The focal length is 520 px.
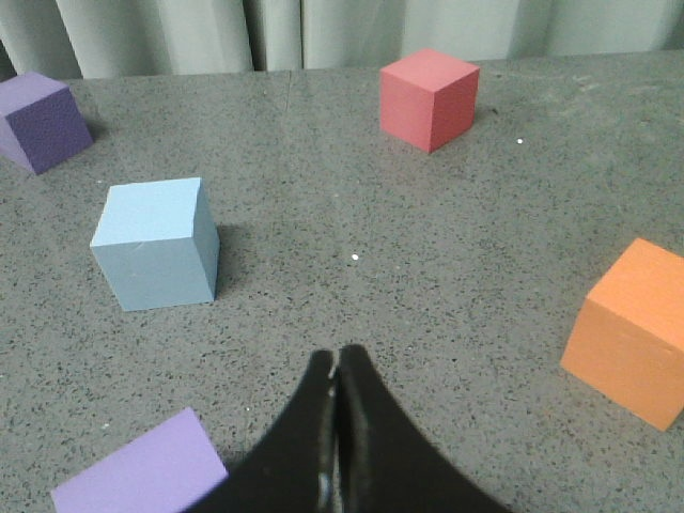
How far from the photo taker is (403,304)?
34.5 centimetres

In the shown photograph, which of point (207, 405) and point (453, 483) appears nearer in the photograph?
point (453, 483)

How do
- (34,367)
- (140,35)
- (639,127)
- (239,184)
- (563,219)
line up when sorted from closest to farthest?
(34,367) → (563,219) → (239,184) → (639,127) → (140,35)

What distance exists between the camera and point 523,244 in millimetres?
379

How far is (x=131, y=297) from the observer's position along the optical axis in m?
0.345

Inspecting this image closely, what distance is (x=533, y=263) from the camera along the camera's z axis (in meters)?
0.366

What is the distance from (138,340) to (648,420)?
0.975 feet

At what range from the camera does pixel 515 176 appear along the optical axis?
43.6 cm

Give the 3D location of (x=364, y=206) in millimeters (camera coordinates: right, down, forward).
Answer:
(21, -30, 418)

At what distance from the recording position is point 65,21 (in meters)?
0.569

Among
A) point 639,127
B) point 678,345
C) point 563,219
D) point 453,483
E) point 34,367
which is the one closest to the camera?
point 453,483

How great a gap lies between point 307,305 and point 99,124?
12.75 inches

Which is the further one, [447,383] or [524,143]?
[524,143]

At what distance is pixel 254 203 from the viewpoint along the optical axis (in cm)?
42.9

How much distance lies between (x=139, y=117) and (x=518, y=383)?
43.7 centimetres

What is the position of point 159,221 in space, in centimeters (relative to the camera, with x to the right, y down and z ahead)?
(-11.0, -1.4, 32.5)

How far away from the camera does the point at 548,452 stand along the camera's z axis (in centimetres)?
27.1

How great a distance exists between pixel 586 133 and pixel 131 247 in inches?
15.57

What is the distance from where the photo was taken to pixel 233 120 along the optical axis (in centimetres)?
52.4

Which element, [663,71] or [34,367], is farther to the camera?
[663,71]

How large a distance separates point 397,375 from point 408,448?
0.237 meters

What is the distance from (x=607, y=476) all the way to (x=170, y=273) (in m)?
0.267

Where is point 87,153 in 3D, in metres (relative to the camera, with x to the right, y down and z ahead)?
(-0.233, -0.084, 0.492)
